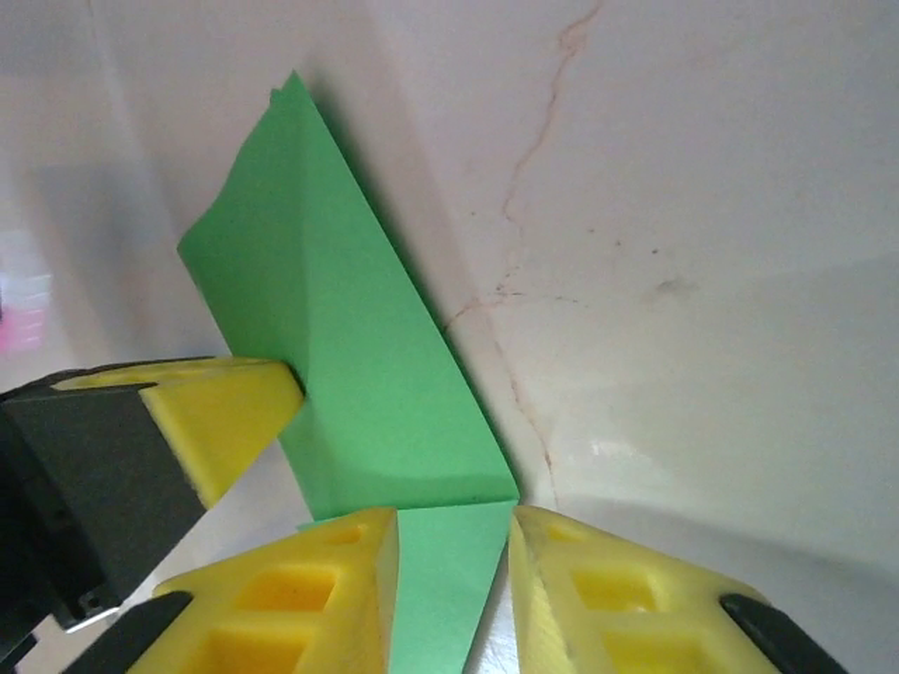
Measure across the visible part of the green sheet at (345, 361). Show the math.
Physical size ≈ 13.7 cm
Edge pixels: (240, 154), (477, 621)
Size in pixels = √((477 - 240)² + (621 - 154)²) = 524 px
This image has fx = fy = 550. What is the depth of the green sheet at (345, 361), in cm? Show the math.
Distance from the camera = focal length × physical size / size in pixels = 550 × 13.7 / 524 = 14.4 cm
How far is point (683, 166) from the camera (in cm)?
7.7
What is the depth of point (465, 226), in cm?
10.5
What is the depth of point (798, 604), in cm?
8.9
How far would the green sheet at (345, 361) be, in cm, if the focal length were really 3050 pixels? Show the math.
Distance from the camera = focal length × physical size / size in pixels = 3050 × 13.7 / 524 = 79.7 cm
